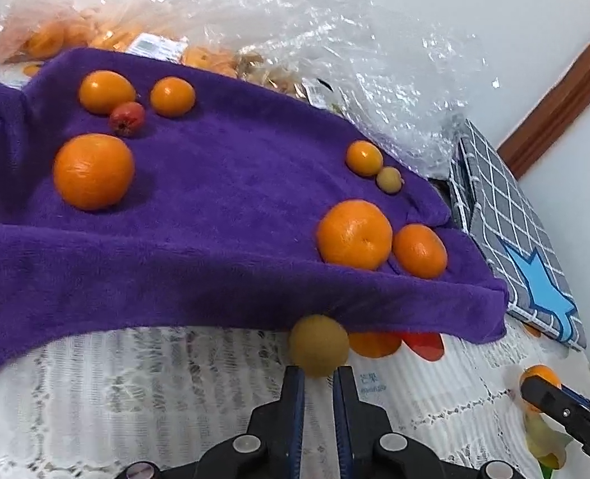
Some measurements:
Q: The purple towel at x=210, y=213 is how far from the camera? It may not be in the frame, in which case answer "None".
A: That's 0.187 meters.
